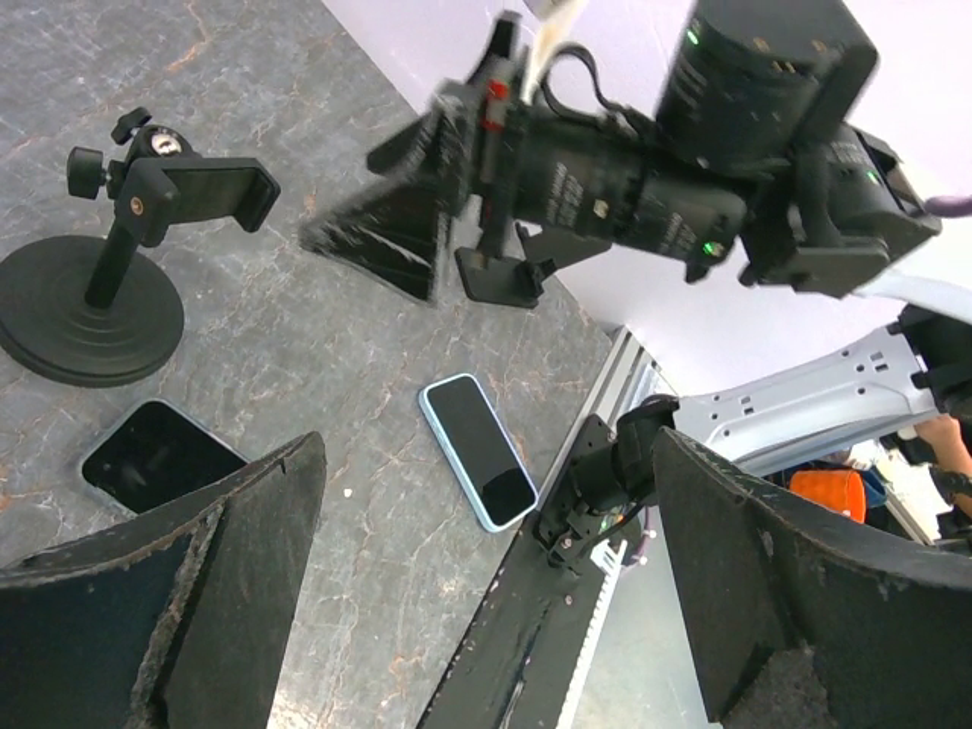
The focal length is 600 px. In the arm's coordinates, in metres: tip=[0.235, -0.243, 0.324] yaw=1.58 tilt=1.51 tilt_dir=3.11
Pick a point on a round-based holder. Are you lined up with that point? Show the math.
Round-based holder: at (69, 340)
Spot straight below the gripper: (173, 640)
Offset right in the picture ~ -0.116 m
Offset up in the picture ~ 0.158 m
Picture right, in the arm's axes = (cos(yaw), sin(yaw)) = (cos(1.58), sin(1.58)) = (-0.009, 1.000)
Picture up, in the arm's axes = (-sin(yaw), cos(yaw)) = (-1.000, -0.009)
Move = offset right * picture right + offset up * picture up = -0.116 * (-0.009, 1.000) + 0.158 * (-1.000, -0.009) = (-0.157, -0.117) m
New position = tip + move = (0.235, -0.243) + (-0.157, -0.117) = (0.078, -0.360) m
Distance to move = sqrt((-0.157)**2 + (-0.117)**2) = 0.196 m
Lined up (within 0.02 m)? 0.196 >= 0.02, so no
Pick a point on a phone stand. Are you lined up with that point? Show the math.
Phone stand: at (93, 318)
Spot straight below the gripper: (173, 640)
Offset right in the picture ~ -0.109 m
Offset up in the picture ~ 0.179 m
Picture right, in the arm's axes = (cos(yaw), sin(yaw)) = (cos(1.58), sin(1.58)) = (-0.009, 1.000)
Picture up, in the arm's axes = (-sin(yaw), cos(yaw)) = (-1.000, -0.009)
Move = offset right * picture right + offset up * picture up = -0.109 * (-0.009, 1.000) + 0.179 * (-1.000, -0.009) = (-0.178, -0.111) m
New position = tip + move = (0.235, -0.243) + (-0.178, -0.111) = (0.057, -0.354) m
Distance to move = sqrt((-0.178)**2 + (-0.111)**2) = 0.210 m
Lined up (within 0.02 m)? 0.210 >= 0.02, so no
